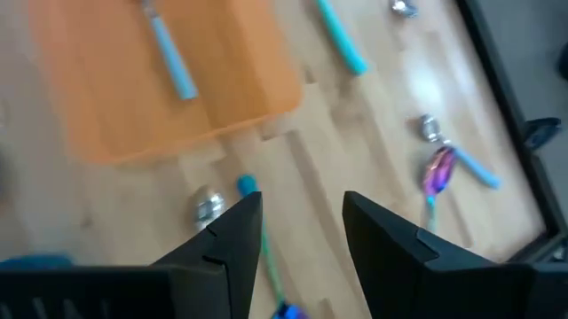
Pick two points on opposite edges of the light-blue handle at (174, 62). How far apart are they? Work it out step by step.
Actual span ≈ 9.2 cm
Endpoints: (154, 17), (190, 98)
Apparent span = √((190 − 154)² + (98 − 17)²) = 89 px
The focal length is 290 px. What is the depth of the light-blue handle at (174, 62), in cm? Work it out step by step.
Distance from the camera = focal length × actual span / apparent span = 290 × 9.2 / 89 = 30.0 cm
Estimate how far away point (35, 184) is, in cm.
24.6
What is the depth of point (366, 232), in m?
0.087
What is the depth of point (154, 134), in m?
0.280
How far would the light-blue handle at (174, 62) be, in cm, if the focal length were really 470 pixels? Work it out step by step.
Distance from the camera = focal length × actual span / apparent span = 470 × 9.2 / 89 = 48.6 cm
